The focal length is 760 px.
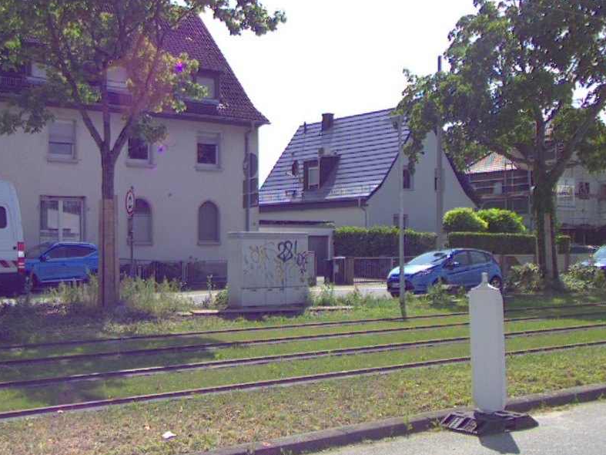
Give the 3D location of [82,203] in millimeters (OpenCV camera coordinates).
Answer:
(-8209, -860, 27512)

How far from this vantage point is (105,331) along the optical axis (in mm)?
13547

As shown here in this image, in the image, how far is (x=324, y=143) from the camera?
151 ft

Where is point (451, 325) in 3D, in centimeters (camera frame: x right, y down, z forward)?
(269, 177, 1523)

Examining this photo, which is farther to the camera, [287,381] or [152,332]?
[152,332]

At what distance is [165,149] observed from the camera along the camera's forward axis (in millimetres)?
30080

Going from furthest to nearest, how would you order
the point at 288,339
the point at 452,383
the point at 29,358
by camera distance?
the point at 288,339
the point at 29,358
the point at 452,383

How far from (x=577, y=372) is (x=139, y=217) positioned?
72.5 ft

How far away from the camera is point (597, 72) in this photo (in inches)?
1079

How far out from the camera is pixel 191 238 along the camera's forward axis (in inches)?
1216

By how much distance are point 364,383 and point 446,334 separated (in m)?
5.24

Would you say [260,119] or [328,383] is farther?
[260,119]

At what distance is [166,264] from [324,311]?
10.6 meters

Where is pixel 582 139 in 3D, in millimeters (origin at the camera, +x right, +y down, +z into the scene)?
(9469, -2958, 29284)

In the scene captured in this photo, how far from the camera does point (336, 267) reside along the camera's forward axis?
104 ft

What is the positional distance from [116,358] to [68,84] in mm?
7473

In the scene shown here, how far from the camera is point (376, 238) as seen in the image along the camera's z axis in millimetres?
37441

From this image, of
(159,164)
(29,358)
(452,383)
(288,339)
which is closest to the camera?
(452,383)

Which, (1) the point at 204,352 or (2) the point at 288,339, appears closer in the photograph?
(1) the point at 204,352

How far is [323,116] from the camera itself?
49.3 meters

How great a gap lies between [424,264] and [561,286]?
16.2ft

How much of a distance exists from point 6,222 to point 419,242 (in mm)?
24294

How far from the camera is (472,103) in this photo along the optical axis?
2350cm
